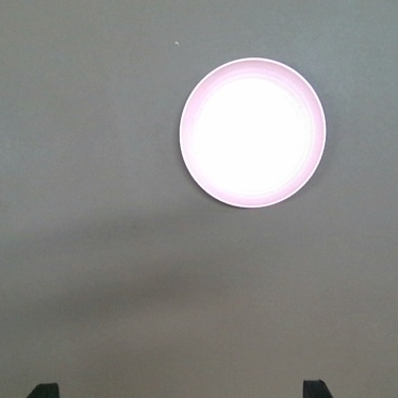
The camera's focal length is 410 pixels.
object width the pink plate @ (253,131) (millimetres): 199
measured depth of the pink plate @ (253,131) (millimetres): 569
